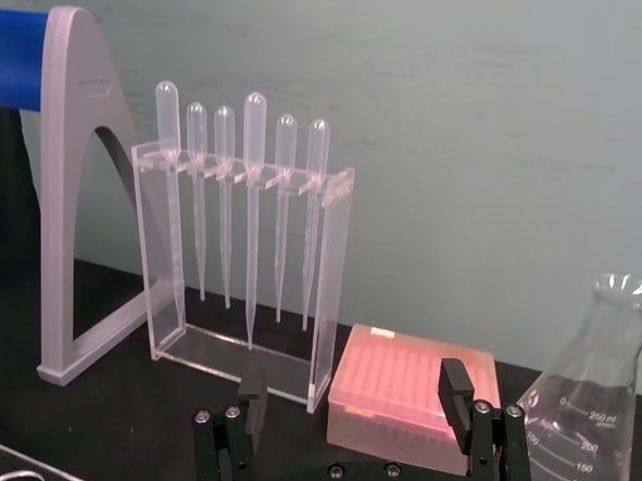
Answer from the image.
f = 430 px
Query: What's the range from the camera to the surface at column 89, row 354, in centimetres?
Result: ~36.3cm.
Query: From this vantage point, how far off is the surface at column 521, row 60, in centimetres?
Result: ~56.2cm.
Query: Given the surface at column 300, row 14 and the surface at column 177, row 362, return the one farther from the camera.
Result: The surface at column 300, row 14.
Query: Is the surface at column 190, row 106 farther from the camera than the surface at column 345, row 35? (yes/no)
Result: No.
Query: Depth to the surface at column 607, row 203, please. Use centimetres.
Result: ~60.5cm.
